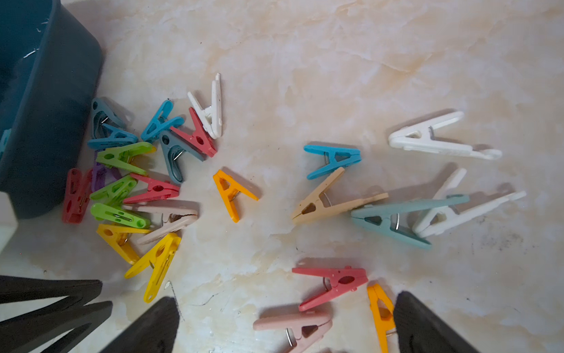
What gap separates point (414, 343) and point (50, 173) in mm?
330

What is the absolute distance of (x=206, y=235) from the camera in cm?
21.9

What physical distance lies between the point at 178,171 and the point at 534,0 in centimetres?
38.2

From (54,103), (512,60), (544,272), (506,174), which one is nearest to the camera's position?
(544,272)

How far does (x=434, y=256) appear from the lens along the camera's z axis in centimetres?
17.5

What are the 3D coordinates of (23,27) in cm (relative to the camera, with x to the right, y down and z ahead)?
(-32.8, -17.6, 30.2)

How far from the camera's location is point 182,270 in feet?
0.705

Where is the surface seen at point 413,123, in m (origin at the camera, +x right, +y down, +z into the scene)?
(0.120, -0.045, 0.207)

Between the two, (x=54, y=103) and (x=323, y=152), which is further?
(x=54, y=103)

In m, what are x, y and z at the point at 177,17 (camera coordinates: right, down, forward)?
(-0.138, -0.196, 0.311)

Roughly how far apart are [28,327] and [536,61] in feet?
1.411

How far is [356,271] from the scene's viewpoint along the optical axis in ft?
0.569

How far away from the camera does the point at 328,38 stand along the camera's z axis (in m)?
0.252

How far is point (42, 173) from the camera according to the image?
0.231 m

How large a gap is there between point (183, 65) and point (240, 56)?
0.240ft

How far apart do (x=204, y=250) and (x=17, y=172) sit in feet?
0.579

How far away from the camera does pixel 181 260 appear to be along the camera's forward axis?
21.7cm

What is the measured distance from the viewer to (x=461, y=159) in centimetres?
19.0

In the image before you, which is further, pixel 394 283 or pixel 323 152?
pixel 323 152

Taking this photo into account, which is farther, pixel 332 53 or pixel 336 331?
pixel 332 53

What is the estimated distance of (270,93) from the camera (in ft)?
0.811

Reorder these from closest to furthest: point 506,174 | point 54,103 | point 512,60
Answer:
point 506,174 < point 512,60 < point 54,103

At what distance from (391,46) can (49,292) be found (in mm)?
357
